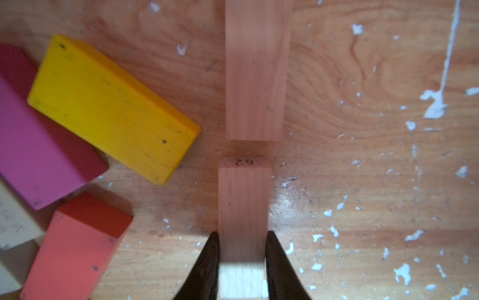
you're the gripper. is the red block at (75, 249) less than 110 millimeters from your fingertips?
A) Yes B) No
A
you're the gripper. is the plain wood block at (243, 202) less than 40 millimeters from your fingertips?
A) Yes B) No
A
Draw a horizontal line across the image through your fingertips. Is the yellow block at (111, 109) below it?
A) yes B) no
B
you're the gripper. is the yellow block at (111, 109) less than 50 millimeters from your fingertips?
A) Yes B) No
B
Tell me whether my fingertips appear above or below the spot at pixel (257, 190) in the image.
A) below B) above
A
